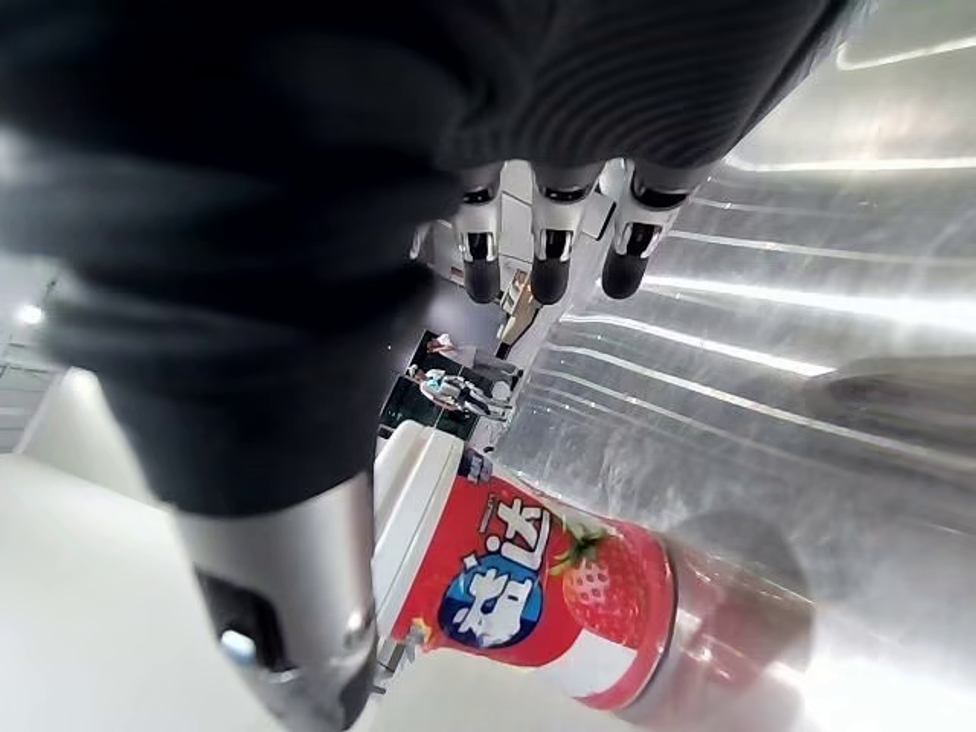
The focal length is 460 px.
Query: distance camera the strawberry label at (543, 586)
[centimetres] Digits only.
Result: 15.1
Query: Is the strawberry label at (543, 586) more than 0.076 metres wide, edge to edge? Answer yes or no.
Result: No
